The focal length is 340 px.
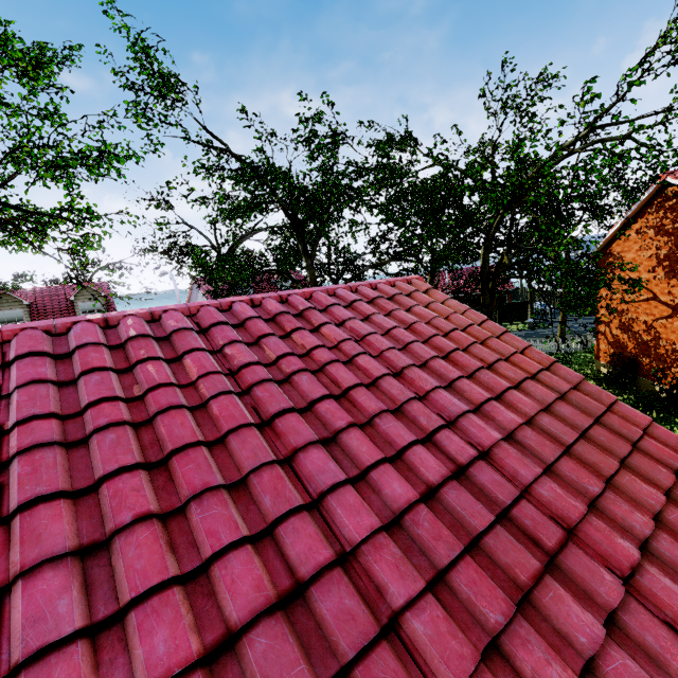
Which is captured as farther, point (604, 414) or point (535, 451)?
point (604, 414)

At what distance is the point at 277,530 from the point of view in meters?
2.66

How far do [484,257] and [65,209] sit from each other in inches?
770

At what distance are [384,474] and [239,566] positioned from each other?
57.3 inches

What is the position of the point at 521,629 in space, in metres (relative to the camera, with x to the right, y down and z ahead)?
(1.31, 2.08, 2.43)

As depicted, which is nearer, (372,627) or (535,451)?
(372,627)

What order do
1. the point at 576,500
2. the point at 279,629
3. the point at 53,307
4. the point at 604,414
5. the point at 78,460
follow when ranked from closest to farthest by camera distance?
the point at 279,629, the point at 78,460, the point at 576,500, the point at 604,414, the point at 53,307

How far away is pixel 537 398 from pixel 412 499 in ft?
9.81

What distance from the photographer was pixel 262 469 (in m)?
3.01

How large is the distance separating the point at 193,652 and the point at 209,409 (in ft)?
6.41

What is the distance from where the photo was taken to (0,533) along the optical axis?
2.31m

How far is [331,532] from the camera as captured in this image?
2.78 meters

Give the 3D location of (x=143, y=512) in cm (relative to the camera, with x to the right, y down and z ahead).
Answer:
(-144, 128, 250)

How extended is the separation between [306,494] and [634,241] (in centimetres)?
2078

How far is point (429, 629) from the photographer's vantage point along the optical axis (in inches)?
91.0

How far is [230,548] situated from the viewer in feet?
8.02

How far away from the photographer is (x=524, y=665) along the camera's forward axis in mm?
2283

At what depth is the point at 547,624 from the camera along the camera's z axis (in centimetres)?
257

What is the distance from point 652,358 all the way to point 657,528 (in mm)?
17050

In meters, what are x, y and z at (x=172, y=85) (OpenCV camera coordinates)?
(-6.40, -9.73, 13.00)

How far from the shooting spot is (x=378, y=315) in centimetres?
593

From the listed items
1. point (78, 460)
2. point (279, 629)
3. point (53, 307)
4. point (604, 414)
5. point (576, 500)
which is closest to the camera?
point (279, 629)

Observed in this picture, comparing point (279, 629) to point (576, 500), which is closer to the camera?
point (279, 629)
